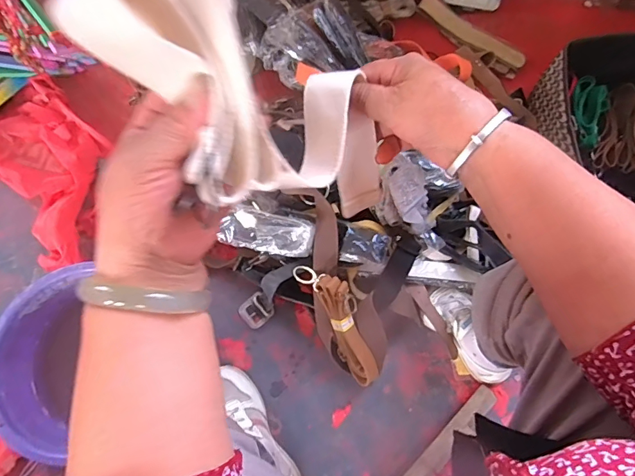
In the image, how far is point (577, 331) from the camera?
29.3cm

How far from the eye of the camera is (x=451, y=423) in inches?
29.17

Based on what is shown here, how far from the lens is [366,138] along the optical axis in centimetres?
34.3

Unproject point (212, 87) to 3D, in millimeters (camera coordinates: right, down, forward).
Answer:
(-55, -82, 238)

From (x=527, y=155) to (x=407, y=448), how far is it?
630 millimetres

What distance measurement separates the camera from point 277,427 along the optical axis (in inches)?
30.38

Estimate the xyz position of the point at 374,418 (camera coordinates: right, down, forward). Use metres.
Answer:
(0.103, 0.310, 0.762)

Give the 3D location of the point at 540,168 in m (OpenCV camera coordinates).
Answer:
(0.143, -0.044, 0.265)

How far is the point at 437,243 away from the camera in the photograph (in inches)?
27.42

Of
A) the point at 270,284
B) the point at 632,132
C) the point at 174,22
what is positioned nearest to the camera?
the point at 174,22

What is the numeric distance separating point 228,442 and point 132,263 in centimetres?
13.3

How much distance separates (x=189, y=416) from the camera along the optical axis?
0.268 metres

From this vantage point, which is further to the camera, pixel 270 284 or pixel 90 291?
pixel 270 284

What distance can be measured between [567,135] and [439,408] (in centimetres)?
50.8

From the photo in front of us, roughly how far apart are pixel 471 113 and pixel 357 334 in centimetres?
50.1

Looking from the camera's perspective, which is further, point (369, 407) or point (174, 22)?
point (369, 407)

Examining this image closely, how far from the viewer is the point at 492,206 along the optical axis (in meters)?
0.299

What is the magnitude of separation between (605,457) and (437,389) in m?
0.529

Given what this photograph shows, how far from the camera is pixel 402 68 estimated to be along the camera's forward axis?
30.0 cm

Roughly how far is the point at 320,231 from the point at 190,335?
1.360ft

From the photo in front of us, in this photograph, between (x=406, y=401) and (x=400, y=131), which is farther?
(x=406, y=401)

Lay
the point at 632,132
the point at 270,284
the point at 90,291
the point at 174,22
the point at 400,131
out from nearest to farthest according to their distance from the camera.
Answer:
1. the point at 174,22
2. the point at 90,291
3. the point at 400,131
4. the point at 270,284
5. the point at 632,132

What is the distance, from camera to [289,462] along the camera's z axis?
0.737m
